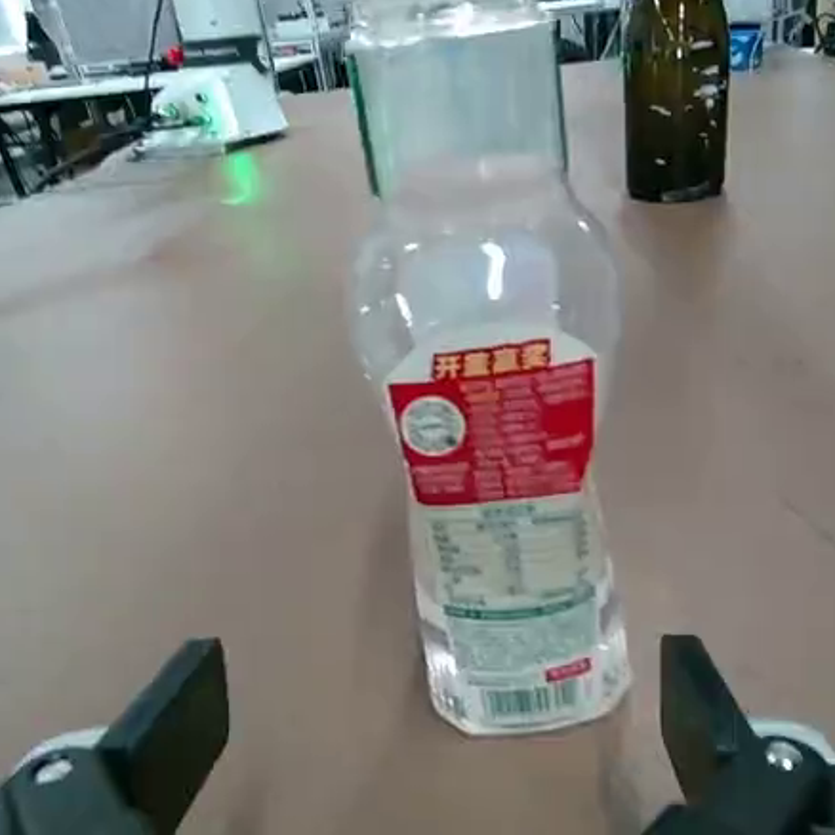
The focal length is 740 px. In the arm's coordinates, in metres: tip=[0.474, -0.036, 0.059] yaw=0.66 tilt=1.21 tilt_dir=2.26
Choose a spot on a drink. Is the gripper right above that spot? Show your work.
Drink: pixel (490, 435)
Where the gripper would land: (478, 810)
Error right in the picture ≈ 0.012 m
Error up in the picture ≈ 0.014 m
Picture right, in the arm's axes = (cos(yaw), sin(yaw)) = (cos(0.66), sin(0.66)) = (0.790, 0.613)
Picture up, in the arm's axes = (-sin(yaw), cos(yaw)) = (-0.613, 0.790)
Move = error right × picture right + error up × picture up = 0.012 × (0.790, 0.613) + 0.014 × (-0.613, 0.790) = (0.001, 0.018) m
Goal = tip + move = (0.474, -0.036) + (0.001, 0.018) = (0.475, -0.018) m
Distance to move = √(0.001² + 0.018²) = 0.018 m
Lined up (within 0.02 m)? 0.018 < 0.02, so yes
